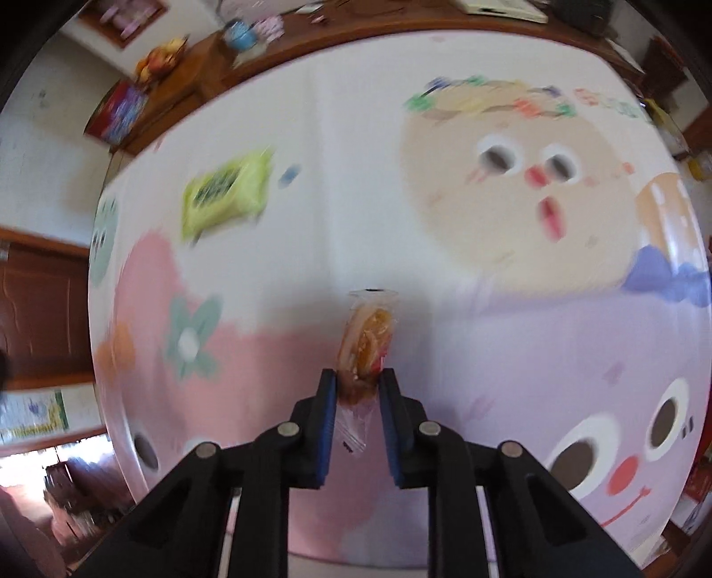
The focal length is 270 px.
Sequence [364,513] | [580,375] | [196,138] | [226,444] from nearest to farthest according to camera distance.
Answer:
[580,375]
[364,513]
[226,444]
[196,138]

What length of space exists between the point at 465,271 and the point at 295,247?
9.3cm

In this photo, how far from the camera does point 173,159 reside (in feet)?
0.610

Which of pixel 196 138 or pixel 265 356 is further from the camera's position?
pixel 196 138

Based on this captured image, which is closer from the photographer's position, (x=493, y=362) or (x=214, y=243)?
(x=493, y=362)

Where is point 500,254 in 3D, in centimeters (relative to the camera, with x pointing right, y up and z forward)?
(7.4, 2.6, 12.5)

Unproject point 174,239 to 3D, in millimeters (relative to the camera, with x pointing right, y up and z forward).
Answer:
(-144, 52, 176)

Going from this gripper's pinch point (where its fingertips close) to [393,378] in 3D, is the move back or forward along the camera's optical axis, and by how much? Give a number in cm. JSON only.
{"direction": "back", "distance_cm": 2.2}

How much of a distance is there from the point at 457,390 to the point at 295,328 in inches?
3.64

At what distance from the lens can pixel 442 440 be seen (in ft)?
0.225

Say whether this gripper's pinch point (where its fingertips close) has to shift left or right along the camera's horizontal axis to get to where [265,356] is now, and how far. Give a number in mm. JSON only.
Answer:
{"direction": "left", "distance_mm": 55}

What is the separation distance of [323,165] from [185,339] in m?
0.152

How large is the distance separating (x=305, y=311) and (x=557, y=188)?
16.6cm

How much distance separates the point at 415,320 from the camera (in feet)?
0.438

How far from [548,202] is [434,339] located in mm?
104

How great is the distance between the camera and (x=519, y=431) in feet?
0.384

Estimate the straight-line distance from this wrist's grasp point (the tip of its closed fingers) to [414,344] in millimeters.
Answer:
33

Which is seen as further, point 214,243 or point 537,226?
point 214,243

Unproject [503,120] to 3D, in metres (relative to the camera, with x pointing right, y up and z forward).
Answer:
(0.094, 0.119, 0.125)

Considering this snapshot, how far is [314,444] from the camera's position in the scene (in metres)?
0.071

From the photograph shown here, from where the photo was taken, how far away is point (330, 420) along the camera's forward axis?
0.284 ft

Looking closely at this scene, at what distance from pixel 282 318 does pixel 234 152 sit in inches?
5.29

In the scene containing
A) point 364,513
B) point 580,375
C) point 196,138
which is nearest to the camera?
point 580,375

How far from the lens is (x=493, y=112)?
127 millimetres

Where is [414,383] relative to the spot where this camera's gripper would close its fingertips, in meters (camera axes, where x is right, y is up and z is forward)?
(0.028, -0.003, 0.003)

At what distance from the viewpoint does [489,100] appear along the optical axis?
127mm

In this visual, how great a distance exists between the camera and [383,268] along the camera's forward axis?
0.138m
